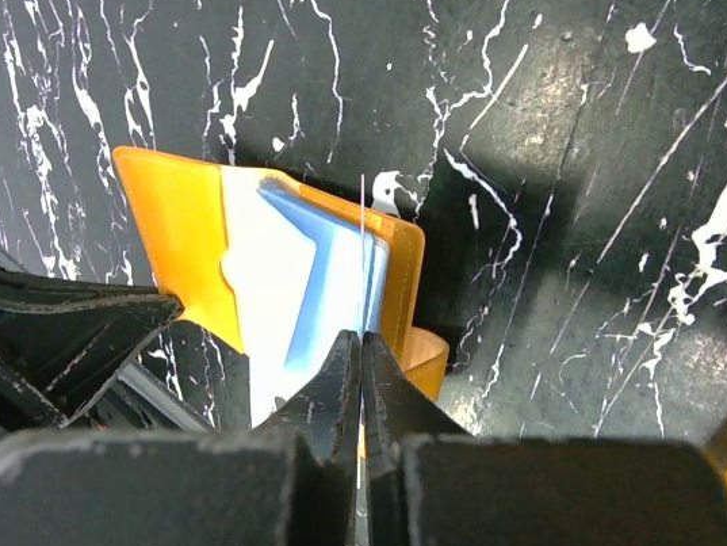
Measure the straight-line distance from the surface at (636, 141) to the surface at (244, 121). I need it in cm. approximately 15.4 cm
Would you say the surface at (649, 176) is behind the surface at (196, 142), depth-wise, from the camera's view? Write 1 for yes and 0 for no. 0
What distance is the surface at (244, 121) from the camera at in cm? approximately 22.6 cm
What depth would a depth sensor at the camera report for the surface at (634, 0) in cm? approximately 12.5 cm
The surface at (636, 141) is it farther from camera than the surface at (521, 336)? Write 1 for yes and 0 for no. 0
Give the depth of the surface at (693, 268) relative to the camera. I need it in cm. approximately 13.6 cm
